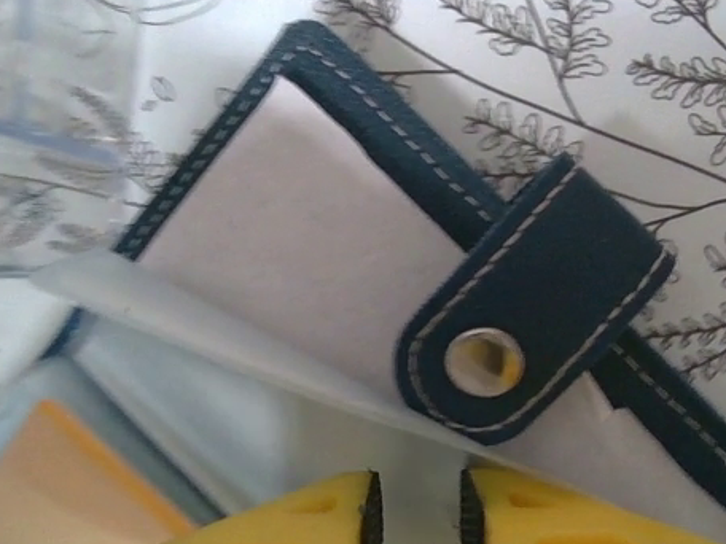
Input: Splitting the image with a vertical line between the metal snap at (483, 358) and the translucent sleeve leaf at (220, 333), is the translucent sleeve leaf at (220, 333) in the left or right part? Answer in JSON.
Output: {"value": "left"}
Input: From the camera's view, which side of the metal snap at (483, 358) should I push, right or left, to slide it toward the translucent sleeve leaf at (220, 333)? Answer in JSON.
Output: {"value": "right"}
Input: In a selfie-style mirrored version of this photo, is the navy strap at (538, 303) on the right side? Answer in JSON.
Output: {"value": "no"}
